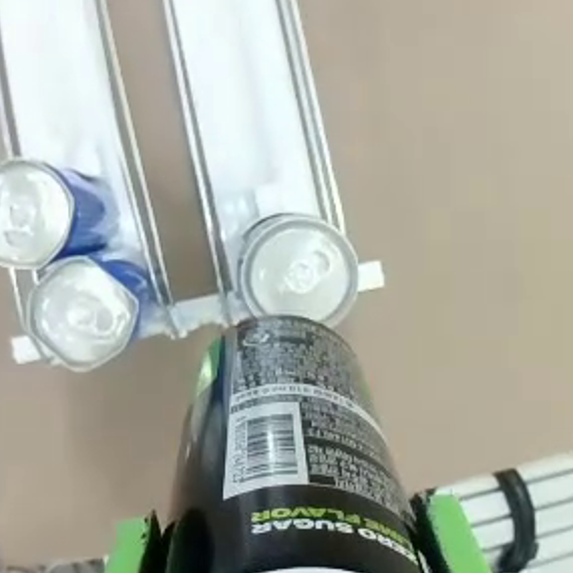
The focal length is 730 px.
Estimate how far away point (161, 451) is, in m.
0.488
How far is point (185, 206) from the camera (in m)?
0.465
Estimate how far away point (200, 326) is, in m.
0.477
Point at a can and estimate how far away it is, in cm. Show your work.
Pixel: (35, 212)
Edge pixels: (43, 163), (43, 264)
Apparent size = 264 - 163 = 101 px
True size ~ 4.7 cm
Depth = focal length * true size / apparent size = 730 * 4.7 / 101 = 34.0 cm
